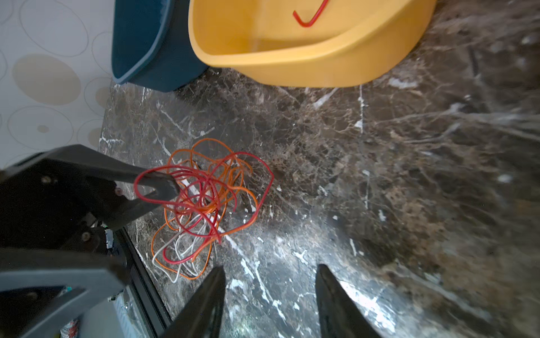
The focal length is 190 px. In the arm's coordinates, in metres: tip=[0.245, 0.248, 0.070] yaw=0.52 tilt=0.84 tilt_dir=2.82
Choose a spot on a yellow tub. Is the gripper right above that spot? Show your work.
Yellow tub: at (248, 35)
Where the gripper would land: (315, 246)
Offset right in the image ≈ -0.054 m
Offset up in the image ≈ 0.178 m
Image right, in the arm's axes = (cos(yaw), sin(yaw)) = (cos(0.52), sin(0.52)) = (0.868, 0.497)
Image up, in the arm's axes = (-sin(yaw), cos(yaw)) = (-0.497, 0.868)
Move = offset right × image right + offset up × image up = -0.054 × (0.868, 0.497) + 0.178 × (-0.497, 0.868) = (-0.135, 0.128) m
Target = tip + move = (0.245, 0.248) + (-0.135, 0.128) = (0.110, 0.376) m
Length of the move = √((-0.135)² + 0.128²) = 0.186 m
Lined up (within 0.02 m)? 0.186 ≥ 0.02, so no
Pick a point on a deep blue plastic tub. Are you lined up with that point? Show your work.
Deep blue plastic tub: at (156, 61)
Where the gripper would land: (315, 246)
Offset right in the image ≈ -0.142 m
Offset up in the image ≈ 0.165 m
Image right, in the arm's axes = (cos(yaw), sin(yaw)) = (cos(0.52), sin(0.52)) = (0.868, 0.497)
Image up, in the arm's axes = (-sin(yaw), cos(yaw)) = (-0.497, 0.868)
Move = offset right × image right + offset up × image up = -0.142 × (0.868, 0.497) + 0.165 × (-0.497, 0.868) = (-0.205, 0.073) m
Target = tip + move = (0.245, 0.248) + (-0.205, 0.073) = (0.040, 0.321) m
Length of the move = √((-0.205)² + 0.073²) = 0.218 m
Lined up (within 0.02 m)? 0.218 ≥ 0.02, so no
